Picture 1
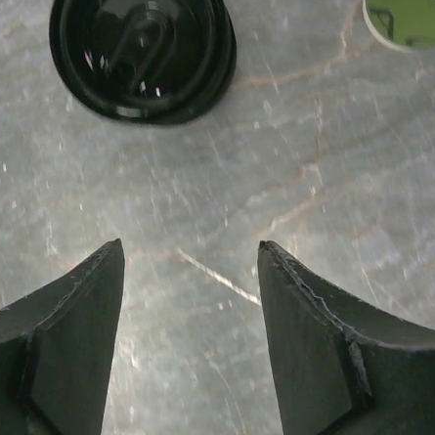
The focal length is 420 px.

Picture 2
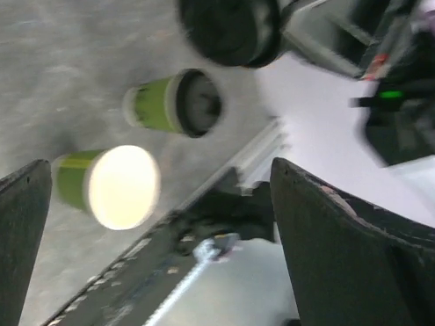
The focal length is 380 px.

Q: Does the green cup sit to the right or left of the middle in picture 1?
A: Right
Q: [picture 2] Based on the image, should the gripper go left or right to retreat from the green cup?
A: Right
